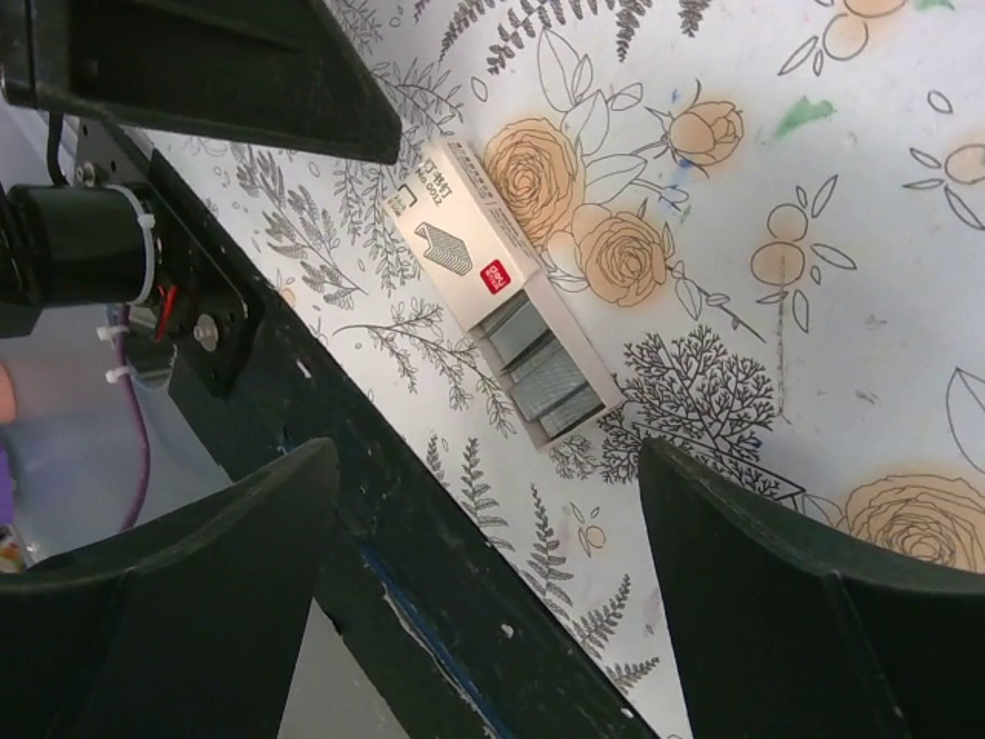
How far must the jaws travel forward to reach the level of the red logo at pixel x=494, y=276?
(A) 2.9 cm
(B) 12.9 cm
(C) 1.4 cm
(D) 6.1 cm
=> (D)
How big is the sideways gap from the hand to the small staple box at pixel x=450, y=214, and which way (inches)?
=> Left: 0.5 in
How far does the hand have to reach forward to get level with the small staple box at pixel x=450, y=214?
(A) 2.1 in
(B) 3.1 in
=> (B)
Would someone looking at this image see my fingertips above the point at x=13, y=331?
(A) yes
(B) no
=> (B)
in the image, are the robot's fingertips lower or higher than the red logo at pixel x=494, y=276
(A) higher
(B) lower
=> (B)
